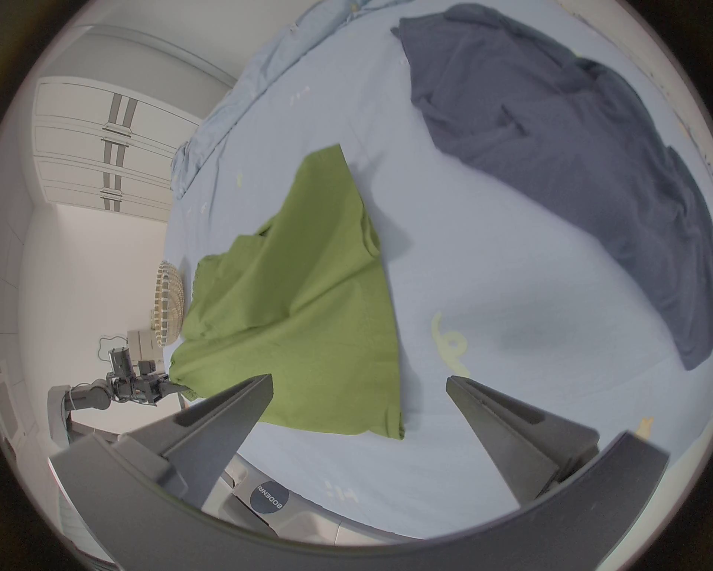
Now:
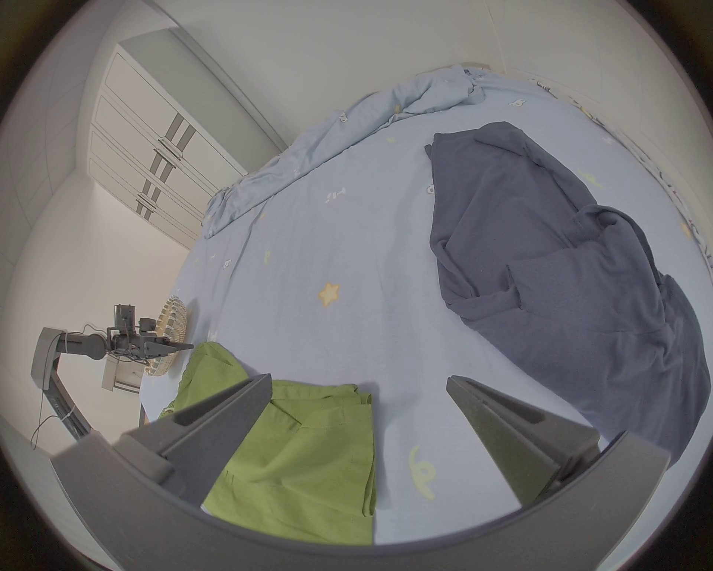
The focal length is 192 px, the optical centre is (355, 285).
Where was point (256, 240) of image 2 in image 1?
[226, 171]
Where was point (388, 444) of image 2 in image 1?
[405, 317]
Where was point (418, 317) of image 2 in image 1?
[413, 171]
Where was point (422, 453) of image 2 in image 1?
[447, 319]
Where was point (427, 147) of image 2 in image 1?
[393, 30]
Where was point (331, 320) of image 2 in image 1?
hidden
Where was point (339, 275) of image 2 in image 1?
hidden
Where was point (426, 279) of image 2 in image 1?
[414, 135]
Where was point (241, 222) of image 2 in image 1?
[209, 165]
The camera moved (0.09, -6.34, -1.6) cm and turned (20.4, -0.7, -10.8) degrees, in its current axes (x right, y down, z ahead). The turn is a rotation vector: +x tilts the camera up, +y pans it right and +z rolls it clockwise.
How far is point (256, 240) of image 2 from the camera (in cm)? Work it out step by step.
Same point in image 1: (226, 171)
Lens distortion: too large to triangulate
Depth by eye ≈ 47.9 cm
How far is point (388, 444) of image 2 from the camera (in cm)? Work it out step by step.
Same point in image 1: (405, 317)
Lens distortion: too large to triangulate
Depth by eye ≈ 14.4 cm
